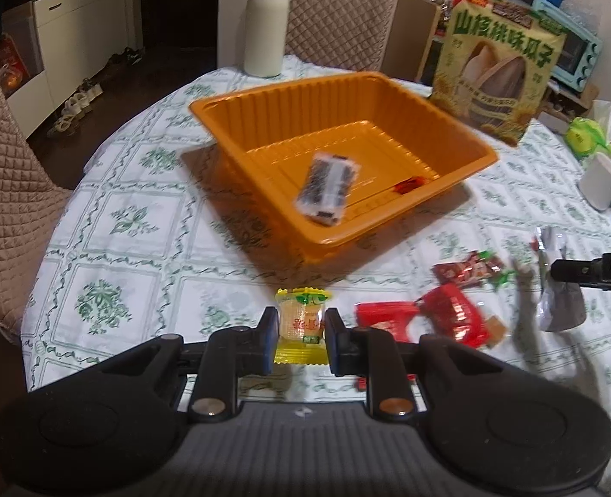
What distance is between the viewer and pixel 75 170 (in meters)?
1.33

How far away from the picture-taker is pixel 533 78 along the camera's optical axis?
1.186 ft

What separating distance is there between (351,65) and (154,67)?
1973 mm

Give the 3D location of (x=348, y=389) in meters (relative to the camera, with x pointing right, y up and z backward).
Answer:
(0.029, -0.095, -0.199)

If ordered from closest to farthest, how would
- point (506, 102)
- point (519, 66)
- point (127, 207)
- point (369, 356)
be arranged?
point (369, 356) → point (127, 207) → point (519, 66) → point (506, 102)

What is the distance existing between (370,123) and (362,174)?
0.394 feet

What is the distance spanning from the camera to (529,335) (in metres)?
0.24

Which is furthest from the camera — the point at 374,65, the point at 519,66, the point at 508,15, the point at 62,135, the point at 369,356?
the point at 62,135

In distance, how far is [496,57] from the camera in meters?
0.37

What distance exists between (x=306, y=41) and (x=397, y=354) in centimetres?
115.5

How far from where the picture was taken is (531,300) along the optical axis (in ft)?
0.86

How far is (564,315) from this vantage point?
0.654ft

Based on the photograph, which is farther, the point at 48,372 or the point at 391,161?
the point at 391,161

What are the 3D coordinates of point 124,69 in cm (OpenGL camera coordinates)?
(-150.9, 147.1, -204.8)

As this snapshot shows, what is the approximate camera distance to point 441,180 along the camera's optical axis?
249 millimetres

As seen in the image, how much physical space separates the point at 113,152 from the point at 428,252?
35.9 cm

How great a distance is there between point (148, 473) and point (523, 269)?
36.0 centimetres

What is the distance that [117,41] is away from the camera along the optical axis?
196.2cm

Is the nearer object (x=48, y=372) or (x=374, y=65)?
(x=48, y=372)

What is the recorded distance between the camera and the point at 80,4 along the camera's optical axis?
128.6cm

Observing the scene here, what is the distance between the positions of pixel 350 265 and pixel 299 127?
191mm

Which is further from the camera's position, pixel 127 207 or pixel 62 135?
pixel 62 135

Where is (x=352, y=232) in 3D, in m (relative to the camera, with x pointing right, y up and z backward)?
(0.029, 0.010, -0.195)
